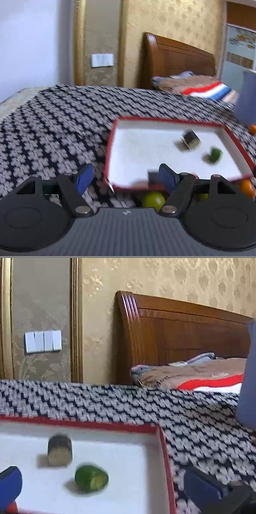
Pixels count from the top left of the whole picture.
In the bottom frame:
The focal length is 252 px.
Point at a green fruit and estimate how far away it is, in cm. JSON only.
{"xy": [92, 479], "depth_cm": 27.3}
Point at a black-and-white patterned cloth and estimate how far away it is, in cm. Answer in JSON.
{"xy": [77, 403], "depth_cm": 57.4}
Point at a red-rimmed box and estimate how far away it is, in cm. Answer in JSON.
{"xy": [165, 464], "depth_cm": 29.5}
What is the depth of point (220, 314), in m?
1.721
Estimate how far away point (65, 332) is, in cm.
115.3
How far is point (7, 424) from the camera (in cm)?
40.0
